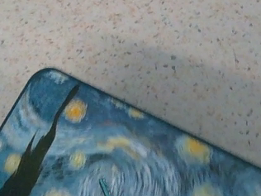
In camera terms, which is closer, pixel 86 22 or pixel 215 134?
pixel 215 134

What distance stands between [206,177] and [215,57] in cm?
12.4

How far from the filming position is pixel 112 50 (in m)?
0.278

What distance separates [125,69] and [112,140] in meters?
0.110

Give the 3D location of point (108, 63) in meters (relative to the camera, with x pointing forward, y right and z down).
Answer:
(0.275, -0.018, -0.028)

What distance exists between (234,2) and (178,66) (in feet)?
0.222

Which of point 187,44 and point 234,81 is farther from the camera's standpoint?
point 187,44

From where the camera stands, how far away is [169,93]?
249 mm

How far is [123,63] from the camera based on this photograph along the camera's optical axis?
0.271 metres

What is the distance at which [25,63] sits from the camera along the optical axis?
301 millimetres

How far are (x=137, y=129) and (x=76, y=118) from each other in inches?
1.42

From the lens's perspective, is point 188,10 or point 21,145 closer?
point 21,145

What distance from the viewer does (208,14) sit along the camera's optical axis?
0.264 metres

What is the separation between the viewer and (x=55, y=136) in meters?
0.179

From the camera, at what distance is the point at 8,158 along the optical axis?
18.2 centimetres

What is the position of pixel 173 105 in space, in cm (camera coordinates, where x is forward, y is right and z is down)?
(24.5, 3.3, 0.6)

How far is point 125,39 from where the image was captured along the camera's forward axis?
0.278 meters
